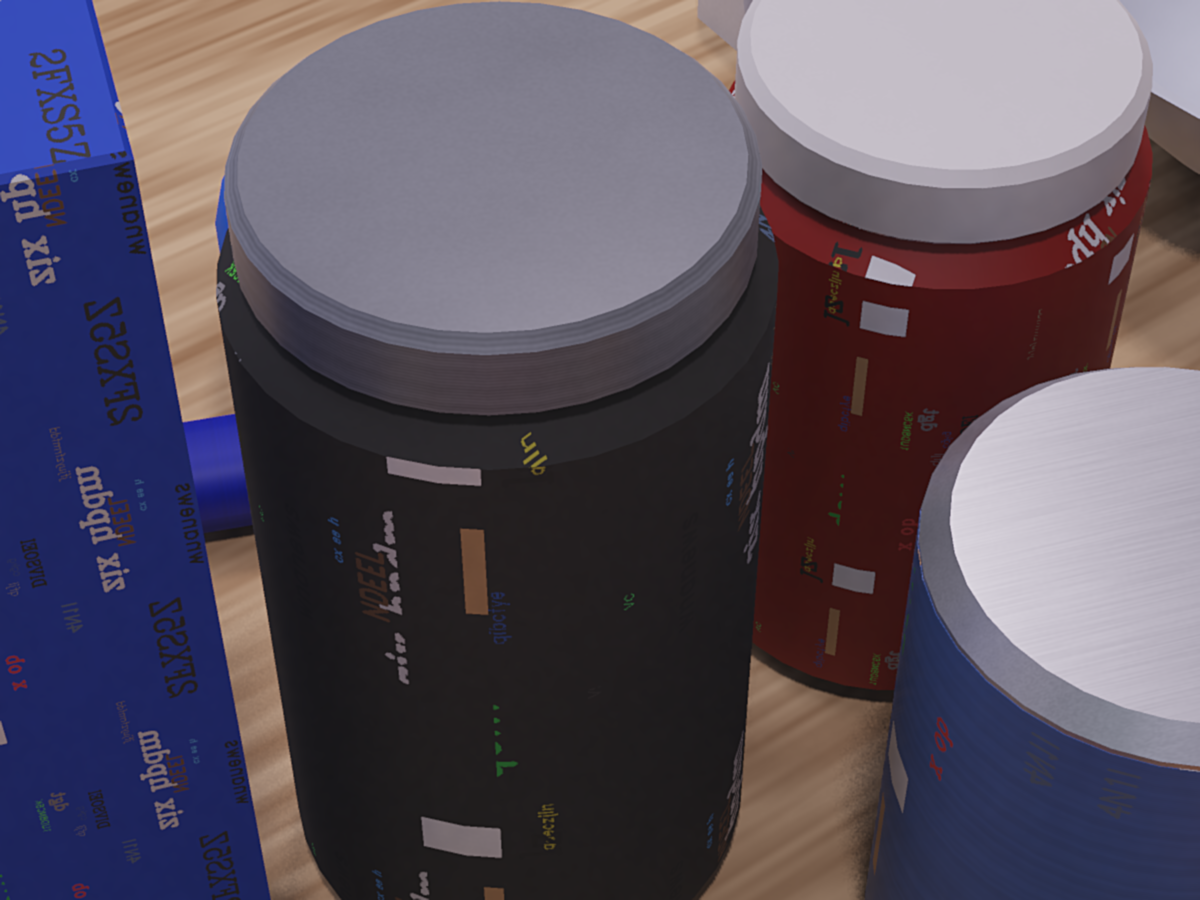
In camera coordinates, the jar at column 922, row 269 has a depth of 14.7 inches.
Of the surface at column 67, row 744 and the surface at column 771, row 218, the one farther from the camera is the surface at column 771, row 218.
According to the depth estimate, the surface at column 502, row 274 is 12.3 inches from the camera.
